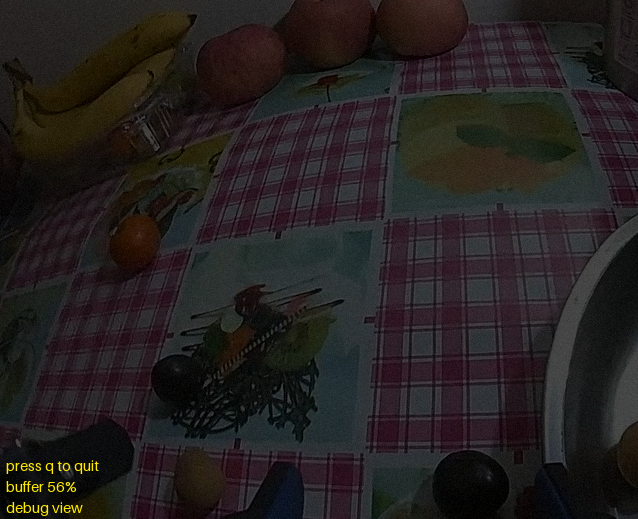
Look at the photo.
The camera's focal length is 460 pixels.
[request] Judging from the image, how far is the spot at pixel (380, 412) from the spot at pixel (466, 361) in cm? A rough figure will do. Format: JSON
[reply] {"result_cm": 4}
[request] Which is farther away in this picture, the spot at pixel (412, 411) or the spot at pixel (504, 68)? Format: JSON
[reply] {"result": "spot at pixel (504, 68)"}
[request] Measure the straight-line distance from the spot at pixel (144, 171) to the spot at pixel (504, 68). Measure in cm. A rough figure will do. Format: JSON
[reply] {"result_cm": 30}
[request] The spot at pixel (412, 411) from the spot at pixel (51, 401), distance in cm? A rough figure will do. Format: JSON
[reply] {"result_cm": 24}
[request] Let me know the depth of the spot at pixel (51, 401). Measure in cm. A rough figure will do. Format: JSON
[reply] {"result_cm": 26}
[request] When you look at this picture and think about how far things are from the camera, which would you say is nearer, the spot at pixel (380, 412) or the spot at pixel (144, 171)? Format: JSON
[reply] {"result": "spot at pixel (380, 412)"}
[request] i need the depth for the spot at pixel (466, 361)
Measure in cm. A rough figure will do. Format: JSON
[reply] {"result_cm": 18}
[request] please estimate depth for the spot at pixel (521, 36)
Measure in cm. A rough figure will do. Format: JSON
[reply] {"result_cm": 34}
